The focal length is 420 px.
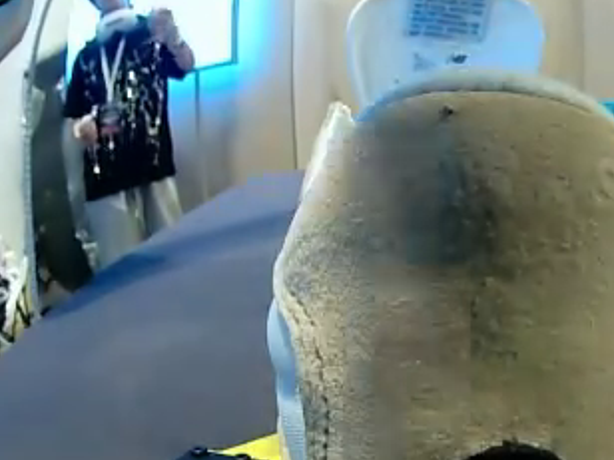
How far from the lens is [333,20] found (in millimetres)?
1766

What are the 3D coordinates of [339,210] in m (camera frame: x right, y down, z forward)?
(0.005, -0.003, 0.065)

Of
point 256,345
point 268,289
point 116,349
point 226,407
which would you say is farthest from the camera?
point 268,289

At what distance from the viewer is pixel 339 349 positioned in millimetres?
61

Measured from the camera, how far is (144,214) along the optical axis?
1569 mm

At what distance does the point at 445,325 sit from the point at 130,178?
62.02 inches

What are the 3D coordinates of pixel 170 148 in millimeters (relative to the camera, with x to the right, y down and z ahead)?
(-554, -316, 1574)

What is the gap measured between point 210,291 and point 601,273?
303mm

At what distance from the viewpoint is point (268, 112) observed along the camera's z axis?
2.025 meters

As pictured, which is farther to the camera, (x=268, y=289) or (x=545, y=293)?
(x=268, y=289)

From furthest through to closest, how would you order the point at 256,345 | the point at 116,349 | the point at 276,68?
1. the point at 276,68
2. the point at 116,349
3. the point at 256,345

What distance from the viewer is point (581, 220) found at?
5.2 centimetres

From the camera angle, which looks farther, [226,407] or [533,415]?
[226,407]

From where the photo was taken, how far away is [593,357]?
50mm

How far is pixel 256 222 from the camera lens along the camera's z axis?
20.81 inches

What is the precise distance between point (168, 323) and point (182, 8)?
6.466ft

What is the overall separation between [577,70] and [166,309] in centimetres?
190.6

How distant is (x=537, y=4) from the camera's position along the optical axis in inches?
55.89

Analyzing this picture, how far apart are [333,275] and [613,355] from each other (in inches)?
1.81

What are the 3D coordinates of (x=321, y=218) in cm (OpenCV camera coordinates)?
(0.2, -0.2, 6.7)

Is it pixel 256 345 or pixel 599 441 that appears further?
pixel 256 345

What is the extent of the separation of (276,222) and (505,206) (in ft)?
1.513

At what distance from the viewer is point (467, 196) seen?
0.056 meters
